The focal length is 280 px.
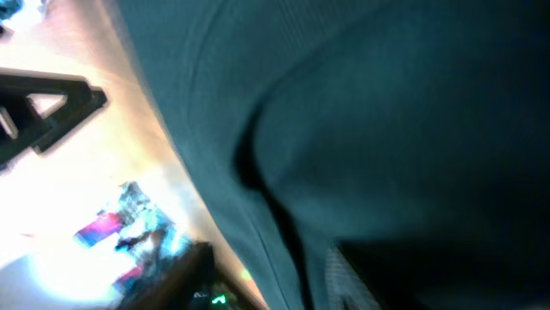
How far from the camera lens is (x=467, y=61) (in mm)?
57

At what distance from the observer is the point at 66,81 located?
0.544 ft

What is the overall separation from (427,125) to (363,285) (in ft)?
0.136

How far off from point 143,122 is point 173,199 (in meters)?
0.174

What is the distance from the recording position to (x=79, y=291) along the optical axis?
244.8 cm

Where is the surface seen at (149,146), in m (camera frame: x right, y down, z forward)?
(-0.172, -0.012, 0.380)

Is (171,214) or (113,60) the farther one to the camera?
(171,214)

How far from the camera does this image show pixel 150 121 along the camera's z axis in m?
0.304

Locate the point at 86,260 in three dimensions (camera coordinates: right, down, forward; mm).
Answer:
(-1686, 942, 2468)

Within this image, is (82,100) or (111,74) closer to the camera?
(82,100)

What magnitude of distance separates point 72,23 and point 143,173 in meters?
0.303

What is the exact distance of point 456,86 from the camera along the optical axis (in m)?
0.059

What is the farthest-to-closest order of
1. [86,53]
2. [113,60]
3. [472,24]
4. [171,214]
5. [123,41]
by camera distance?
[171,214] > [86,53] > [113,60] > [123,41] > [472,24]

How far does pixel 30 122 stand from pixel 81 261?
2.955 meters

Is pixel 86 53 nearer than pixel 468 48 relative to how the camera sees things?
No

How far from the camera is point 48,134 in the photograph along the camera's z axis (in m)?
0.169

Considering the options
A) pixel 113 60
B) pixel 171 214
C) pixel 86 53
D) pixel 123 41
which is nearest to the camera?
pixel 123 41

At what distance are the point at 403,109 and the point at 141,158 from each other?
1.617ft

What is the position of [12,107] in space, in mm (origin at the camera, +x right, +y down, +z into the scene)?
(-150, -27, 157)

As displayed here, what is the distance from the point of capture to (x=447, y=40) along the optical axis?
0.057m

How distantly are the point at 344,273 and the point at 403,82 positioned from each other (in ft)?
0.185

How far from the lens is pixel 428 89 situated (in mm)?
62

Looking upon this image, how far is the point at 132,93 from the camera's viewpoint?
0.299 meters
